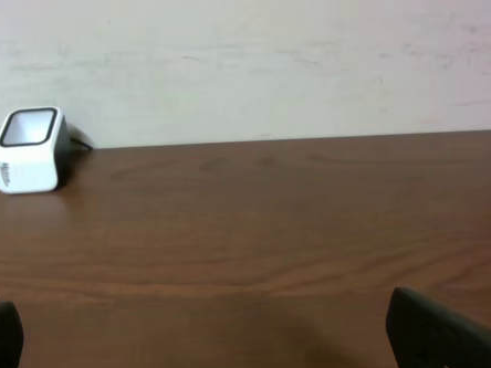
### If the gripper were to line up with the white barcode scanner, would it shift left or right?
left

### Distance of the white barcode scanner from the lens, in cm? A rough figure will do.
47 cm

